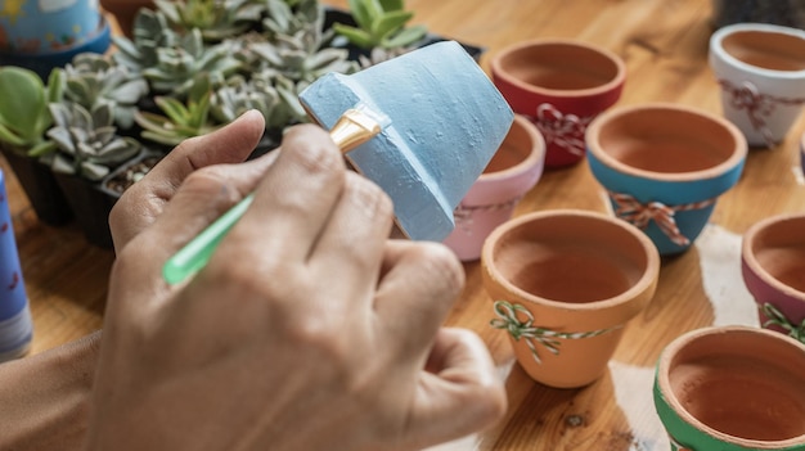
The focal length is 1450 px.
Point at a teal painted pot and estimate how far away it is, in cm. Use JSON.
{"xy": [665, 167], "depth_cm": 74.0}
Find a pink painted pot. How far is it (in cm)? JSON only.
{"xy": [498, 189], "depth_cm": 67.8}
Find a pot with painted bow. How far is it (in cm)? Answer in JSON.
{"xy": [567, 289], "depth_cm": 65.2}
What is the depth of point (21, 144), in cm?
70.6
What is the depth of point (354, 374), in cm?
42.1
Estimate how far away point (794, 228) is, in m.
0.648
